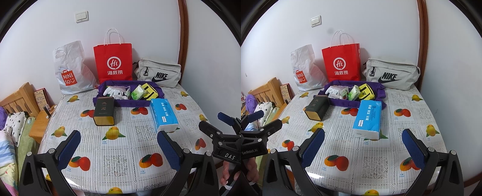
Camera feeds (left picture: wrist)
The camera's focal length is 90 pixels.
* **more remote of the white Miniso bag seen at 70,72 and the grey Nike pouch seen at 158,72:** the grey Nike pouch
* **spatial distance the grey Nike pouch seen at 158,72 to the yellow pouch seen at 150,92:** 191 mm
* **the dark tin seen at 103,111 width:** 77 mm
